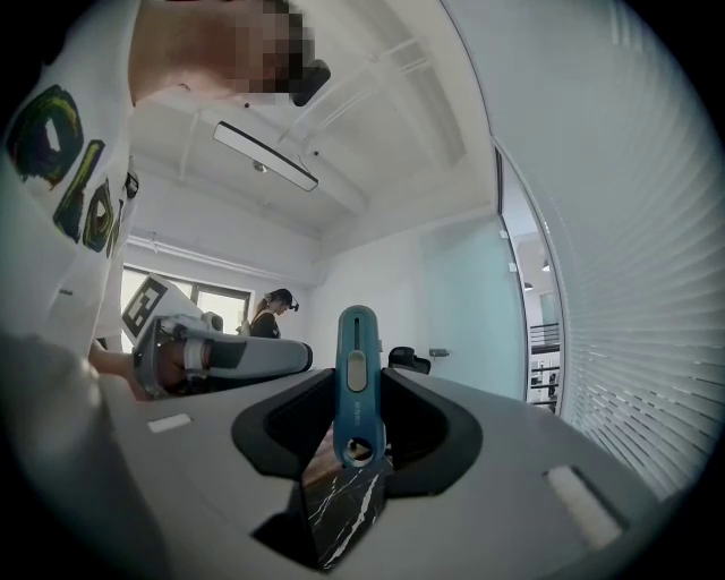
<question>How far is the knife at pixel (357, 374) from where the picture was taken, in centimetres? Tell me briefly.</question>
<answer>The range from the camera to the knife at pixel (357, 374) is 9.9 centimetres.</answer>
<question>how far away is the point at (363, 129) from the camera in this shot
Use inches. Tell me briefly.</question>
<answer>Looking through the camera, the point at (363, 129) is about 65.2 inches away.</answer>
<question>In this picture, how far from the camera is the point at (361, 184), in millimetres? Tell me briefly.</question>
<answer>The point at (361, 184) appears at a camera distance of 2490 millimetres.</answer>
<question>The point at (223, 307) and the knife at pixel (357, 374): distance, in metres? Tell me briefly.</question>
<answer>As the crow flies, the point at (223, 307) to the knife at pixel (357, 374) is 3.270 metres.</answer>
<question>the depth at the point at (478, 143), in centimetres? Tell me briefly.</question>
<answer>The camera sees the point at (478, 143) at a depth of 102.3 centimetres.</answer>
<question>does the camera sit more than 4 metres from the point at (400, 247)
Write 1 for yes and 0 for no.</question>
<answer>0</answer>
